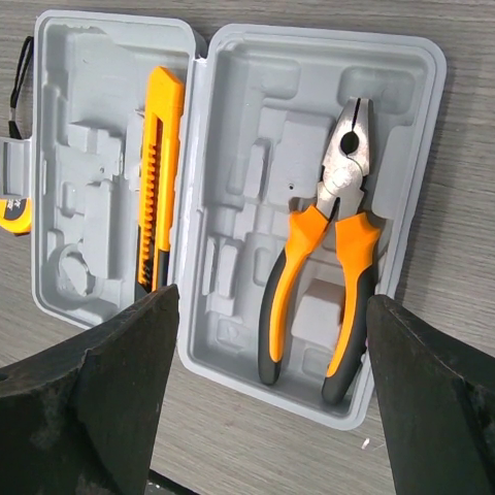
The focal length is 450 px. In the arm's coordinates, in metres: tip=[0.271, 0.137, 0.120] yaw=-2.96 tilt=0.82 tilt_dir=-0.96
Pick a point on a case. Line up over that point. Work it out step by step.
Case: pixel (275, 77)
Going straight down, the gripper lands at: (341, 258)
Gap right in the picture ≈ -0.043 m
Gap up in the picture ≈ 0.093 m
Picture right, in the arm's axes = (cos(yaw), sin(yaw)) = (cos(-2.96), sin(-2.96)) = (-0.984, -0.181)
Picture up, in the arm's axes = (-sin(yaw), cos(yaw)) = (0.181, -0.984)
Move = gap right * picture right + gap up * picture up = -0.043 * (-0.984, -0.181) + 0.093 * (0.181, -0.984) = (0.059, -0.084) m
New position = tip + move = (0.271, 0.137) + (0.059, -0.084) = (0.330, 0.053) m
Distance to move = sqrt(0.059^2 + (-0.084)^2) = 0.103 m
Already lined up (within 0.02 m)? 0.103 >= 0.02, so no
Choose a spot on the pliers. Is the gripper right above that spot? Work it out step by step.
Pliers: pixel (345, 157)
Going straight down, the gripper lands at: (341, 258)
Gap right in the picture ≈ 0.001 m
Gap up in the picture ≈ 0.050 m
Picture right, in the arm's axes = (cos(yaw), sin(yaw)) = (cos(-2.96), sin(-2.96)) = (-0.984, -0.181)
Picture up, in the arm's axes = (-sin(yaw), cos(yaw)) = (0.181, -0.984)
Move = gap right * picture right + gap up * picture up = 0.001 * (-0.984, -0.181) + 0.050 * (0.181, -0.984) = (0.008, -0.049) m
New position = tip + move = (0.271, 0.137) + (0.008, -0.049) = (0.279, 0.088) m
Distance to move = sqrt(0.008^2 + (-0.049)^2) = 0.050 m
Lined up (within 0.02 m)? 0.050 >= 0.02, so no
